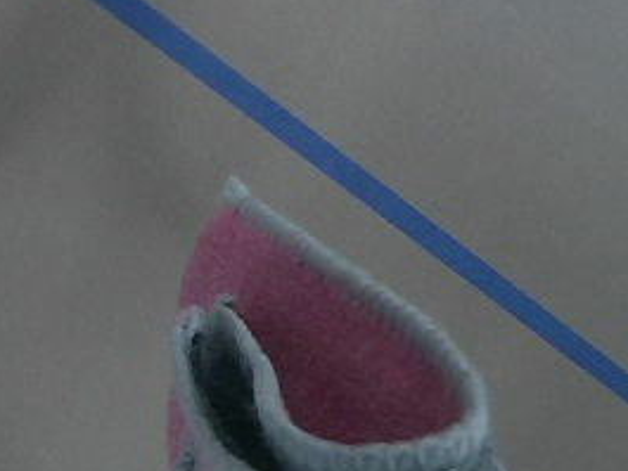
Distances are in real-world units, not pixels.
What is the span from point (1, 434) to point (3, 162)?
89 millimetres

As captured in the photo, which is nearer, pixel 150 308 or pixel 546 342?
pixel 150 308

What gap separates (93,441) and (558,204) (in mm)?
196

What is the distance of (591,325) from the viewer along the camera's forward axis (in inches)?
17.67

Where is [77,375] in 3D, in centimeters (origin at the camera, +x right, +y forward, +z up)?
(-7.9, 37.4, -4.6)

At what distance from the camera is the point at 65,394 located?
374mm

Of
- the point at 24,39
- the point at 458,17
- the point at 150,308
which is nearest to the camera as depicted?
the point at 24,39

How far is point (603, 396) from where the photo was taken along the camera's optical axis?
457mm

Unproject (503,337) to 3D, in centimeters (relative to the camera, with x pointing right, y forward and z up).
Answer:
(7.5, 43.4, -4.0)

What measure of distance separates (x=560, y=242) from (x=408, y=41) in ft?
0.344

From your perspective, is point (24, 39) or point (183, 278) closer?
point (24, 39)

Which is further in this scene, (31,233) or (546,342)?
(546,342)

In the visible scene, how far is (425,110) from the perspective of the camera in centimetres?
40.5

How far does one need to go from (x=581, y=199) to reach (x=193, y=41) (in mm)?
170

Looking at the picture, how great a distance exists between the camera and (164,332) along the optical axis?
38.3 cm

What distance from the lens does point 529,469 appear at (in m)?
0.450

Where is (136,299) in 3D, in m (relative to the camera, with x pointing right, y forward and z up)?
(-0.060, 0.377, -0.021)

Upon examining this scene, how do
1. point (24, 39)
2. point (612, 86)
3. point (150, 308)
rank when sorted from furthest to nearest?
point (612, 86)
point (150, 308)
point (24, 39)

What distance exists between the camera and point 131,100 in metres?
0.365

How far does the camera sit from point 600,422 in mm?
459

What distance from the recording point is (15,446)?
371 millimetres

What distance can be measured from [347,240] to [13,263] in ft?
0.383

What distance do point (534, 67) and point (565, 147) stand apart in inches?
1.39
